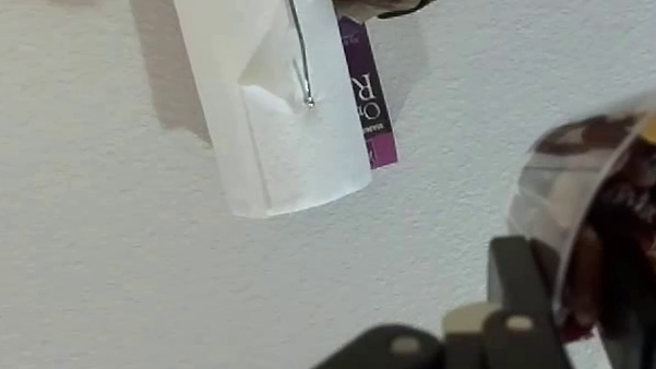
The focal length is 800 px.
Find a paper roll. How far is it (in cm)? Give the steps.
Position in the image: (291, 150)
Endpoints: (191, 67), (338, 30)
Apparent span = √((338 - 191)² + (67 - 30)²) = 152 px
Actual span ≈ 13.9 cm
Depth = focal length · actual span / apparent span = 800 · 13.9 / 152 = 73.2 cm
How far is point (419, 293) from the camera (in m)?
1.023
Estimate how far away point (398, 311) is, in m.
1.018
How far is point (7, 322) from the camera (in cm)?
94.3
